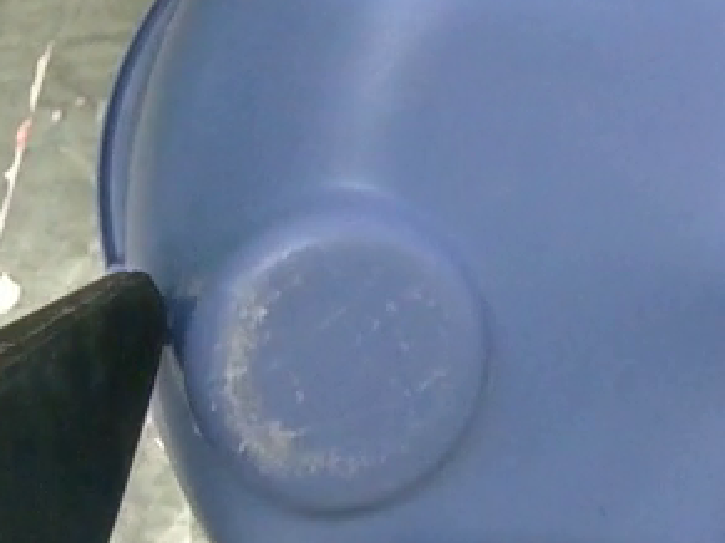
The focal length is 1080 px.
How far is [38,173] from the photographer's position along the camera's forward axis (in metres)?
0.388

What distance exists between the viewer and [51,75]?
1.263ft

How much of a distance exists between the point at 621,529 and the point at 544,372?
0.081ft

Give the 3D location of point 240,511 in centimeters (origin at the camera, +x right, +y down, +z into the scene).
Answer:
(-1.5, 3.0, 14.3)

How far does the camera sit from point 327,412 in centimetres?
13.1

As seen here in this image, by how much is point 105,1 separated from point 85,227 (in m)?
0.079

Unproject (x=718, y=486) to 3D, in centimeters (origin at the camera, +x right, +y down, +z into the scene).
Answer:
(4.9, 3.0, 14.6)

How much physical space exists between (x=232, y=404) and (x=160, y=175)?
36 mm

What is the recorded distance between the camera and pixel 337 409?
0.131 meters

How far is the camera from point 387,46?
0.136 metres

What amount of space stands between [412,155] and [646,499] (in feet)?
0.183

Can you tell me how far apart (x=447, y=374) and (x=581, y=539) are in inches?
1.24

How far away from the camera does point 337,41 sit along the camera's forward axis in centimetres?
13.7

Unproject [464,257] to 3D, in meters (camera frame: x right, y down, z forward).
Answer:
(0.013, -0.002, 0.137)

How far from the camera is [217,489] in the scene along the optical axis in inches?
5.64

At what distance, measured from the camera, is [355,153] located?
0.135 m

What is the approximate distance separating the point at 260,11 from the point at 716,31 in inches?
2.40

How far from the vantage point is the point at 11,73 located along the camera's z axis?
1.256ft
